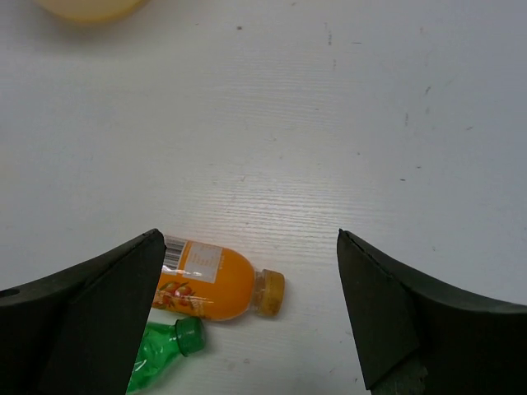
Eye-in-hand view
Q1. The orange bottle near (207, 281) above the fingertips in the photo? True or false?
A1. false

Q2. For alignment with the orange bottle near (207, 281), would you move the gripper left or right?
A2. left

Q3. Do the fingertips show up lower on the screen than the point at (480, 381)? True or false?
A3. false

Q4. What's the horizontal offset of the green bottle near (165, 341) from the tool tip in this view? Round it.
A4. 0.08 meters to the left

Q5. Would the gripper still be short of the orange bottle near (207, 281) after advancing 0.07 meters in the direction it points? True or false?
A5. false

